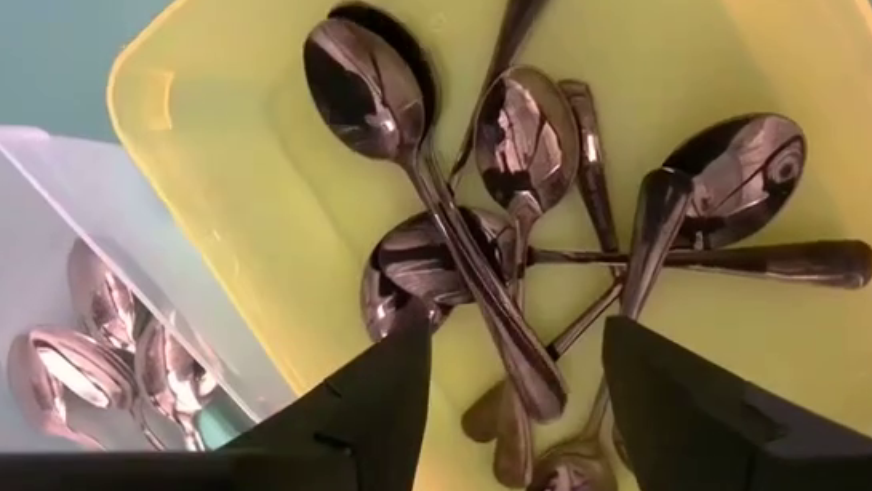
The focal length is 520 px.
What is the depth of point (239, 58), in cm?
18.5
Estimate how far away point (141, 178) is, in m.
0.215
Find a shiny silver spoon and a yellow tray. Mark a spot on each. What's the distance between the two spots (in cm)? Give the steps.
Shiny silver spoon: pixel (84, 363), depth ≈ 24.6 cm
Yellow tray: pixel (704, 45), depth ≈ 17.3 cm
Difference in the image plane ≈ 29.0 cm
Depth difference = 24.6 − 17.3 = 7.3 cm
Straight-line distance = √(difference in the image plane² + depth difference²) = √(29.0² + 7.3²) = 29.9 cm
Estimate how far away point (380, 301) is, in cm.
19.9
